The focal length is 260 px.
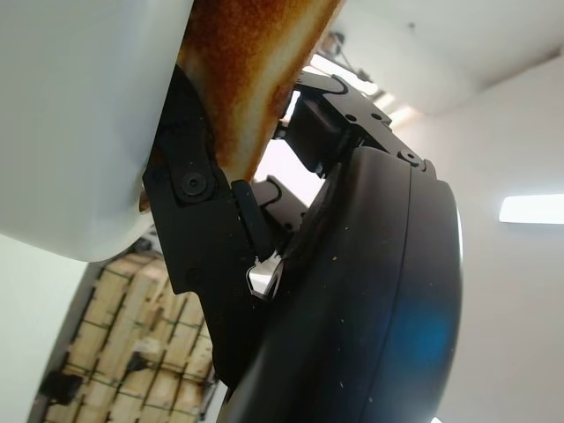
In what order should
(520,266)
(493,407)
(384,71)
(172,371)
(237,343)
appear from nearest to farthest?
(237,343), (493,407), (520,266), (172,371), (384,71)

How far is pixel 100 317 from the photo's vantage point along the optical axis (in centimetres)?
248.7

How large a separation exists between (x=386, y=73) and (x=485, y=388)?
325.7 cm

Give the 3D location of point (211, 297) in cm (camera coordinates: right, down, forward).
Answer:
(-1.6, 2.4, 7.0)

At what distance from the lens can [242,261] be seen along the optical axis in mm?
72

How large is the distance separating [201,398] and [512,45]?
472.8 cm

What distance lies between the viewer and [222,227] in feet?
0.243

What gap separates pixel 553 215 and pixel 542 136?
806 millimetres

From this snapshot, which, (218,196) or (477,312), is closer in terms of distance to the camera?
(218,196)

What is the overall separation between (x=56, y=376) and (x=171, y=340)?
3.216 ft

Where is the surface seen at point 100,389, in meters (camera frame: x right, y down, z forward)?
(-1.560, 1.658, 2.369)

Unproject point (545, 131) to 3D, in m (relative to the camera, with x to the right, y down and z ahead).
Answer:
(2.340, -0.644, 2.193)

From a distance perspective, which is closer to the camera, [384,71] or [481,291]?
[481,291]

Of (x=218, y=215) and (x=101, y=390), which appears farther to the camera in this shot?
(x=101, y=390)

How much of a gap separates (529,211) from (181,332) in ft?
11.008

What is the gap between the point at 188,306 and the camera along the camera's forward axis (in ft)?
9.816

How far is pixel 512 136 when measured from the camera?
2.441m

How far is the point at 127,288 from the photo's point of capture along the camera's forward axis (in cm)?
264.0

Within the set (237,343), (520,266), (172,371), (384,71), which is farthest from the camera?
(384,71)

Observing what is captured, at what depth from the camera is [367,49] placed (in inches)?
121.05

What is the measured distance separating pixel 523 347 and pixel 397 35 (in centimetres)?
300.1

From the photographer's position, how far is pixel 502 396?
5.414ft

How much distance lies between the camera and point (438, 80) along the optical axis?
10.206 feet
